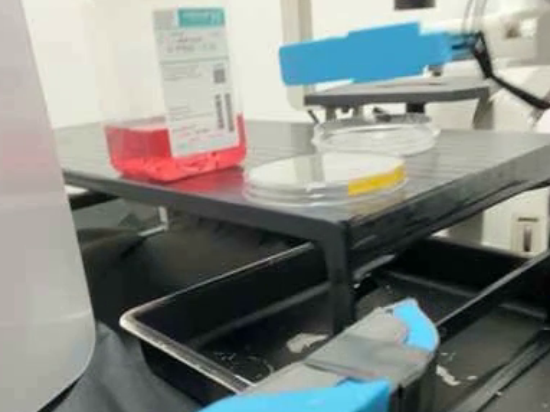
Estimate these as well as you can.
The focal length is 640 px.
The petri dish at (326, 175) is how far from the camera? approximately 33.6 cm
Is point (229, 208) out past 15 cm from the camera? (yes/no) yes
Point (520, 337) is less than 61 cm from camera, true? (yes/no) yes
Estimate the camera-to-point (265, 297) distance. approximately 57.4 cm
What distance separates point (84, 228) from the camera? approximately 88.8 cm
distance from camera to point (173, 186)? approximately 40.3 cm
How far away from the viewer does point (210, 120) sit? approximately 42.5 cm
